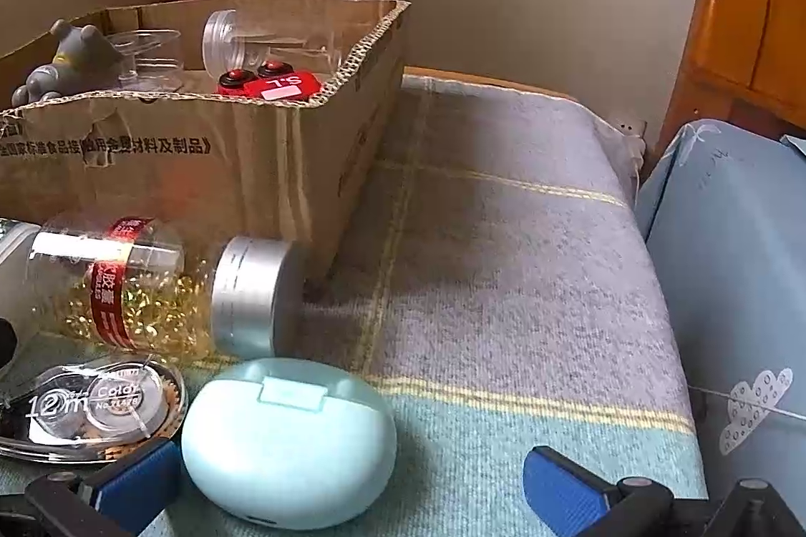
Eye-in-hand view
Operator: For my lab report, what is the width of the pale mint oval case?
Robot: 59 mm.
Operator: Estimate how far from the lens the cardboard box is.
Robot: 164 mm.
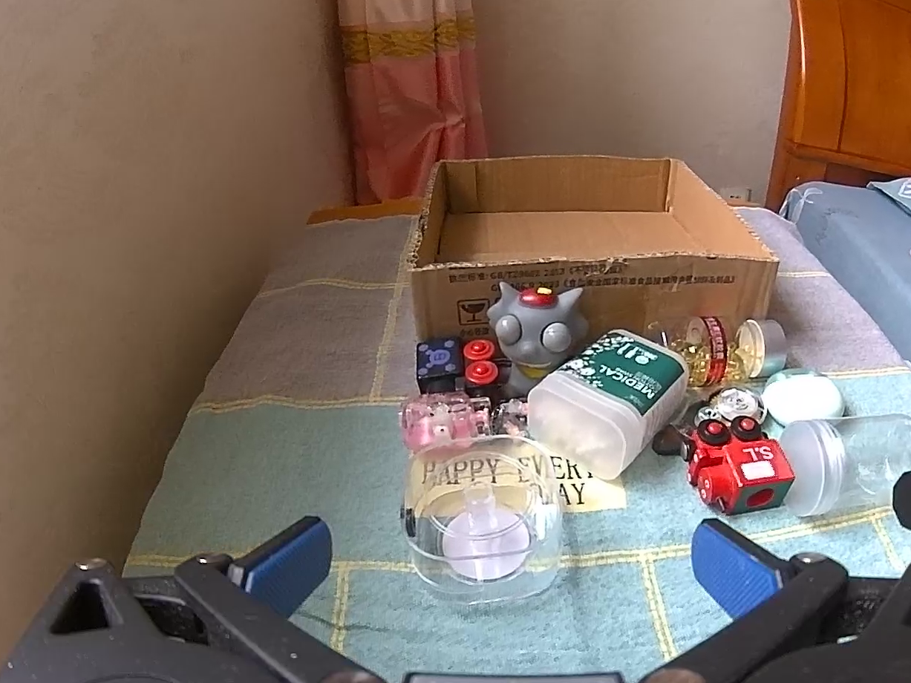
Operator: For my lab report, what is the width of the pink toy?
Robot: 29 mm.
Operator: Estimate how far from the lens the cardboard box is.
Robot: 518 mm.
